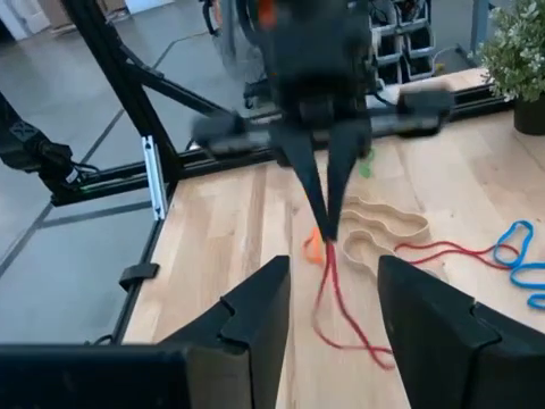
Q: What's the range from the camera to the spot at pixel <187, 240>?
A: 60.4 cm
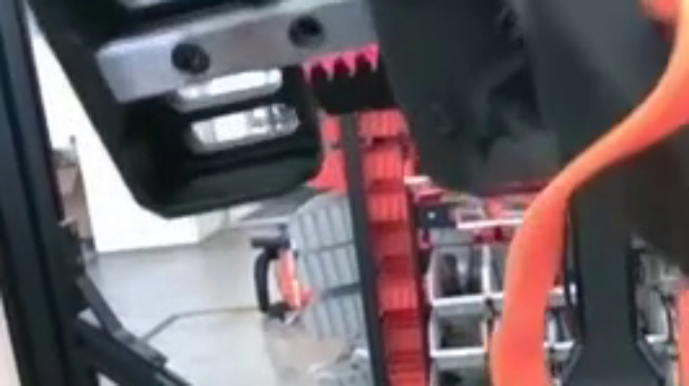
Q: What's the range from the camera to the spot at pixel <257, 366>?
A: 377.3 cm
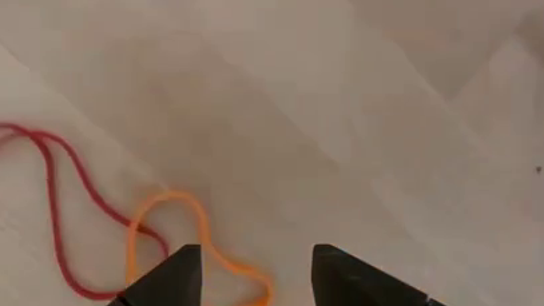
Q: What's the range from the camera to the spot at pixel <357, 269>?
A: 9.0 cm
